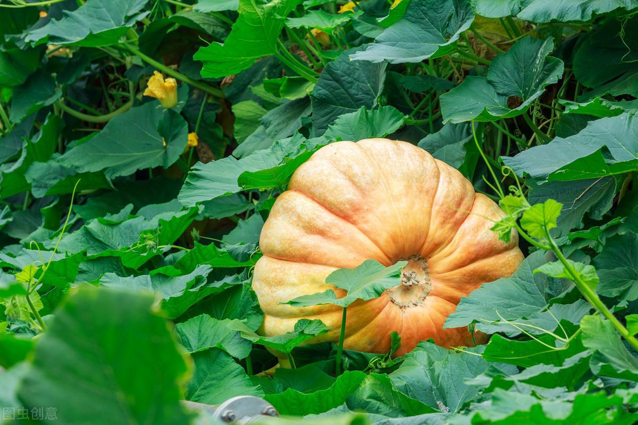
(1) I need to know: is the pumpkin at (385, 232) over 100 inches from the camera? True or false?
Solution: false
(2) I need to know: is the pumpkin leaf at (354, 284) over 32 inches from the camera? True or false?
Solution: true
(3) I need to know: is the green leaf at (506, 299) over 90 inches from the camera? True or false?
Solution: false
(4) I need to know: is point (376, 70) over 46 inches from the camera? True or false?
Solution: true
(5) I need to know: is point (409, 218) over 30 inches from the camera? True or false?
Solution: true
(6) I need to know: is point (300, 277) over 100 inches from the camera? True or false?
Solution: false
